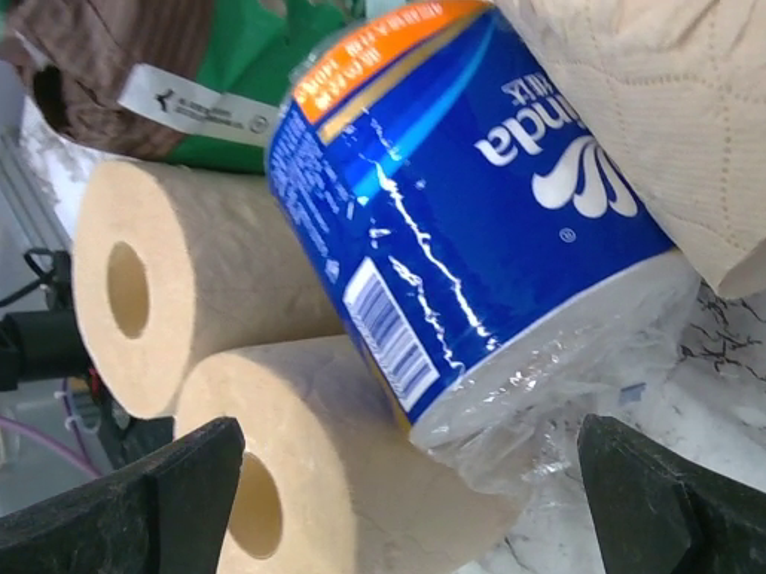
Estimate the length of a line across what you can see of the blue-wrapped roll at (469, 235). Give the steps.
True span ≈ 10.9 cm
Opposite edges: (337, 43), (563, 370)
Apparent span = √((563 - 337)² + (370 - 43)²) = 397 px
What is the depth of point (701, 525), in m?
0.084
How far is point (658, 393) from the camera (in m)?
0.216
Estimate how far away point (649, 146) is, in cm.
12.4
